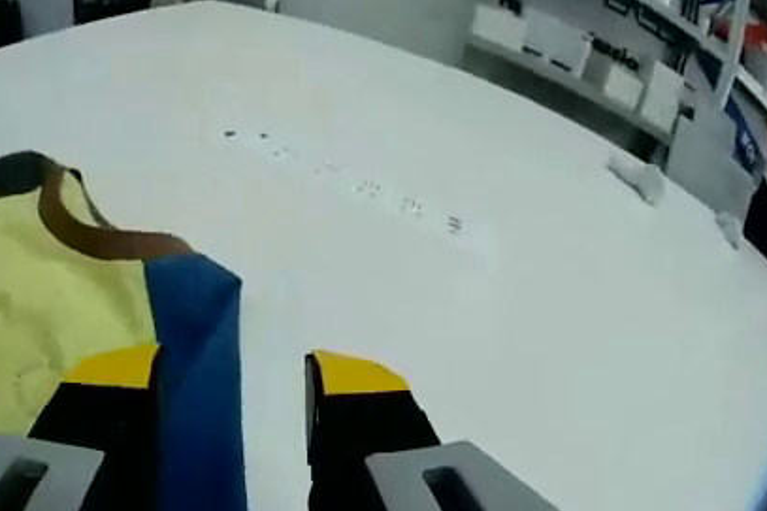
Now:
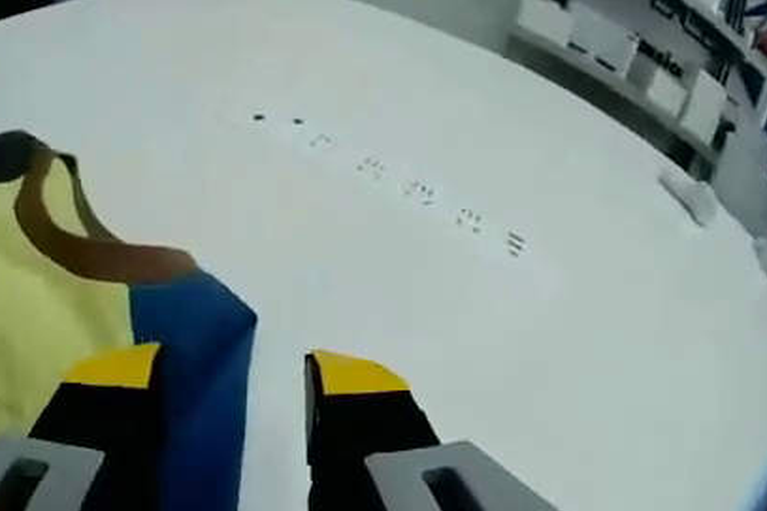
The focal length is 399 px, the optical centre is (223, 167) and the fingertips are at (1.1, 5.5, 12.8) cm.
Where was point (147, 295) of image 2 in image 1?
[156, 269]
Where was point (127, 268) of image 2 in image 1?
[136, 250]
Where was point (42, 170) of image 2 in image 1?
[56, 180]
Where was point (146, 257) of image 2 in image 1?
[149, 241]
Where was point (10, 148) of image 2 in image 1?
[22, 165]
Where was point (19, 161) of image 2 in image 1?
[33, 175]
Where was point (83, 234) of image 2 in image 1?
[99, 228]
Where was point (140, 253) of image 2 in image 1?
[144, 238]
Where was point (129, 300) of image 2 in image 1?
[144, 273]
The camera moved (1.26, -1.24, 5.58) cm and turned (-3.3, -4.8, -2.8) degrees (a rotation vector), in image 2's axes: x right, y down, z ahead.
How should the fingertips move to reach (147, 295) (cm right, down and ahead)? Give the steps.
Match in image 1: (156, 269)
Lens distortion: small
With the camera's turn undone = (156, 269) rotated by (3.3, 4.8, 2.8) degrees = (186, 241)
Shift in y = 241 - 295 = -54 px
Pixels from centre = 241 - 167 = 74 px
Depth = (focal length · move down - pixels from centre · move ahead) / shift = (399 · (-1.24) - 74 · 5.58) / (-54) = (-494.76 - 412.92) / (-54) = -907.68 / (-54) = 16.8 cm
Right of the camera ≈ -3.3 cm
Down from the camera ≈ 5.6 cm
Offset = (right, down, depth) - fingertips = (-3.3, 5.6, 16.8) - (1.1, 5.5, 12.8) = (-4.4, 0.1, 4.0) cm
Would the fingertips close on that exact spot? no
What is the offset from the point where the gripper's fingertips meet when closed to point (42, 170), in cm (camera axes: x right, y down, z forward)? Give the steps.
Match in image 1: (56, 180)
Lens distortion: small
With the camera's turn undone = (56, 180) rotated by (3.3, 4.8, 2.8) degrees = (94, 150)
Shift in x = 94 - 42 = 52 px
Pixels from centre = 94 - 223 = -129 px
Depth = (focal length · move right - pixels from centre · move ahead) / shift = (399 · 1.26 - (-129) · 5.58) / 52 = (502.74 - (-719.82)) / 52 = 1222.56 / 52 = 23.5 cm
Right of the camera ≈ -11.5 cm
Down from the camera ≈ 0.2 cm
Offset = (right, down, depth) - fingertips = (-11.5, 0.2, 23.5) - (1.1, 5.5, 12.8) = (-12.6, -5.3, 10.7) cm
Would the fingertips close on that exact spot? no
